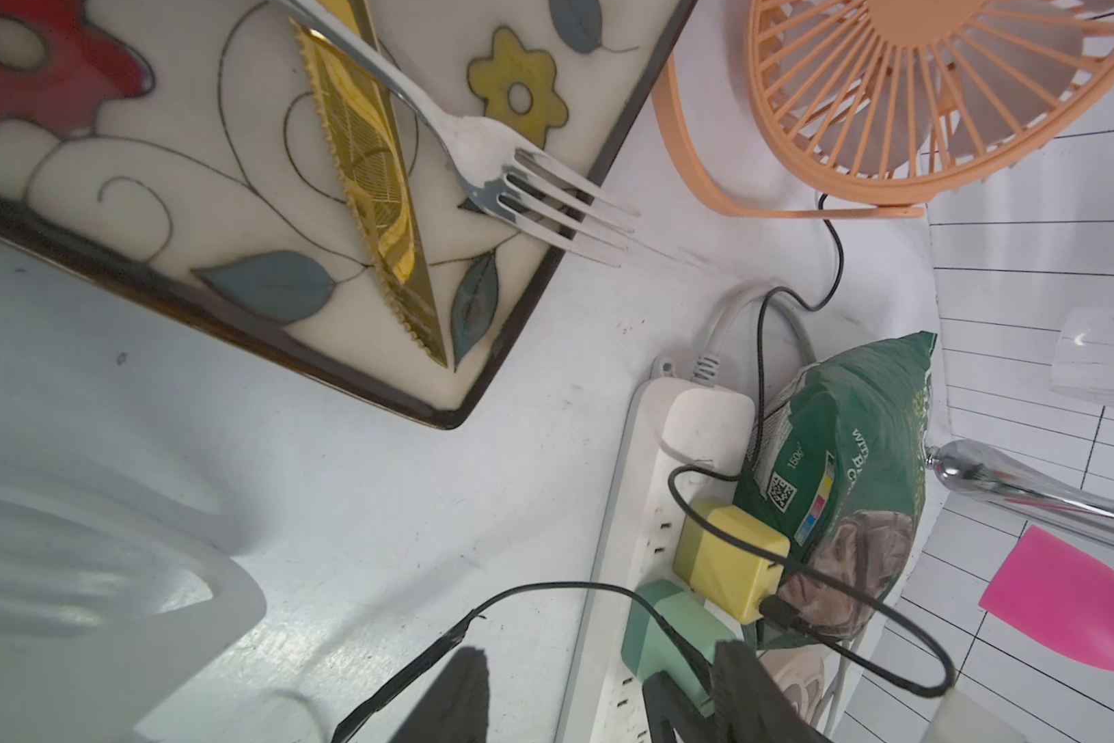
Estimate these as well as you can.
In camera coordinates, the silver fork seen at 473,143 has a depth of 14 centimeters.
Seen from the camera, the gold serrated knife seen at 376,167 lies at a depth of 12 centimeters.
